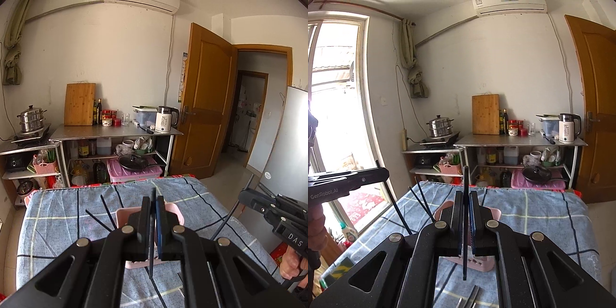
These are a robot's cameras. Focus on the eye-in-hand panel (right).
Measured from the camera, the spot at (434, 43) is 1.5 metres away.
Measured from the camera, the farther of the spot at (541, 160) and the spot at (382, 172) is the spot at (541, 160).
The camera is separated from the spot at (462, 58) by 1.4 metres.
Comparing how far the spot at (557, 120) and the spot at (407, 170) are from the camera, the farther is the spot at (407, 170).
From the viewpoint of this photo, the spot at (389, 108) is 1.4 metres away.
